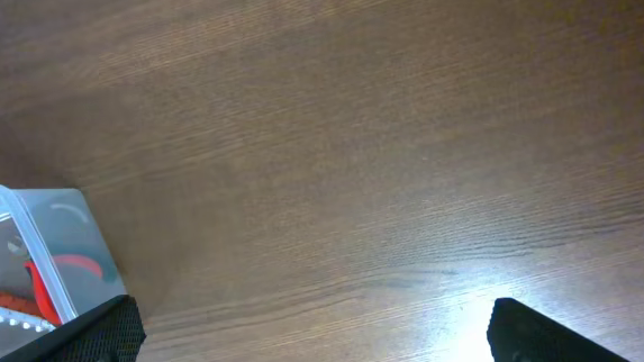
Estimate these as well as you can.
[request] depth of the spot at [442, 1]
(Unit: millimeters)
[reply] About 350 millimeters
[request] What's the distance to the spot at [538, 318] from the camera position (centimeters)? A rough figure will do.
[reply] About 8 centimeters
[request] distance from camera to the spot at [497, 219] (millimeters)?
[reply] About 365 millimeters
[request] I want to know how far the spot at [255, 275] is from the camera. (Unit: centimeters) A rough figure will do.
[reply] About 37 centimeters
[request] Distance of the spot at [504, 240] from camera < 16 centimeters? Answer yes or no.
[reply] No
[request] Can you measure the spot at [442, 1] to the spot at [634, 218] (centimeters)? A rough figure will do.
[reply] About 29 centimeters
